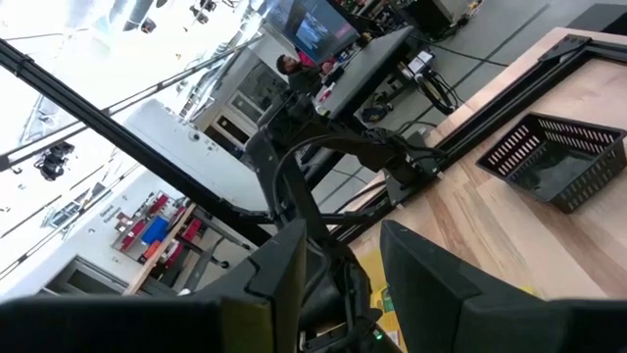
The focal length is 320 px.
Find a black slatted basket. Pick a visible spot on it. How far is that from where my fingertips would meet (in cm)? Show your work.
Where the fingertips would meet: at (344, 232), depth ≈ 10.9 cm
Black slatted basket: at (555, 157), depth ≈ 46.4 cm
Ahead = object depth − fingertip depth = 46.4 − 10.9 = 35.5 cm
Right of the fingertips ≈ 34.5 cm
Down from the fingertips ≈ -4.9 cm
Distance = √(ahead² + right² + down²) = √(35.5² + 34.5² + (-4.9)²) = 49.7 cm
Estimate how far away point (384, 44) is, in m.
1.195
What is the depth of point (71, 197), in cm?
388.9
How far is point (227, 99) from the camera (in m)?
4.876
